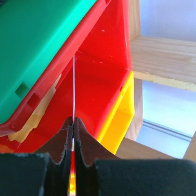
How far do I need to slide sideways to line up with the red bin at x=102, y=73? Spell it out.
right by thirty-six millimetres
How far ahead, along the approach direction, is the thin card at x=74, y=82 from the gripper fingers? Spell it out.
seventy-six millimetres
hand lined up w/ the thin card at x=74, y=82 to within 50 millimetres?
yep
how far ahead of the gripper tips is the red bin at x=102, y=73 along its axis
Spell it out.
eighty-four millimetres
